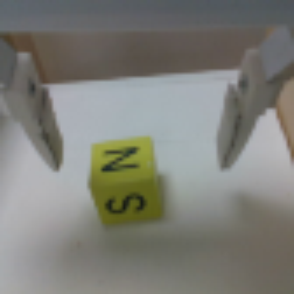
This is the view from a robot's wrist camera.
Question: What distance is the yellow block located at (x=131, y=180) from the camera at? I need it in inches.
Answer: 7.5 inches.

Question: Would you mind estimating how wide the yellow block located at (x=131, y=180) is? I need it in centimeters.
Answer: 3.5 centimeters.

